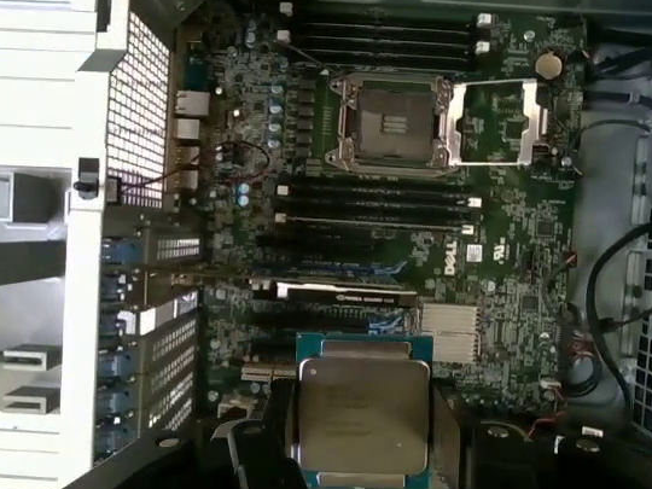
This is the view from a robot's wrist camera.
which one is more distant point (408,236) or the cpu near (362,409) Point (408,236).
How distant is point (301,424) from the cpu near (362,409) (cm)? 2.1 cm.
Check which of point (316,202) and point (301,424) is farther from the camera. Point (316,202).
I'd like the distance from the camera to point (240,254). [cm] 37.5 cm.
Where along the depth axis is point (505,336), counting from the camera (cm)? 37.2 cm.
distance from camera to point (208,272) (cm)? 31.7 cm.
